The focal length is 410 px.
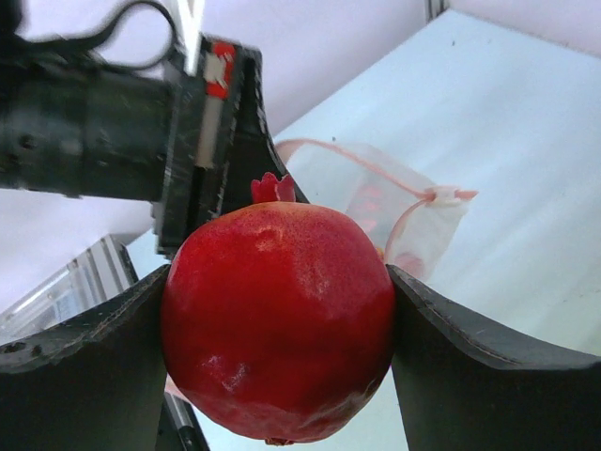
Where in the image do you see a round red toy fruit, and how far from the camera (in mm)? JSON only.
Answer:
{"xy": [279, 311], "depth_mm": 101}

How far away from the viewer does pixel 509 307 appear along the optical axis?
423 millimetres

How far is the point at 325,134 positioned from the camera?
65.1cm

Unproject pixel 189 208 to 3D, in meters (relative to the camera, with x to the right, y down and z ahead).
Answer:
(-0.048, -0.008, 0.172)

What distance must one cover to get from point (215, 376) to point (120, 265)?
59.6 cm

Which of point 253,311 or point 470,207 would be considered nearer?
point 253,311

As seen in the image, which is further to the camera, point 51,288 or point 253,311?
point 51,288

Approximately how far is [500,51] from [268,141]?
0.598m

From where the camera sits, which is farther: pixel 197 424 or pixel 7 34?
pixel 197 424

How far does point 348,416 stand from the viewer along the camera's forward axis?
4.40 inches

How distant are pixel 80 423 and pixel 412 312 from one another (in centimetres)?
8.2

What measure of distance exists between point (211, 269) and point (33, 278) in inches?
27.51

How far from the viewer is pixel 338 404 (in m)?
0.105

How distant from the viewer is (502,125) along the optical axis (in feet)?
1.819

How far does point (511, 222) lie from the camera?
0.474 m

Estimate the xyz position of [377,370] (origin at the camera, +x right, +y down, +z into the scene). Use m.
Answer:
(0.021, 0.040, 0.112)

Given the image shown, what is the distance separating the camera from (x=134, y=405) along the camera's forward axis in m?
0.098

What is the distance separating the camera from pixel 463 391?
0.082 metres
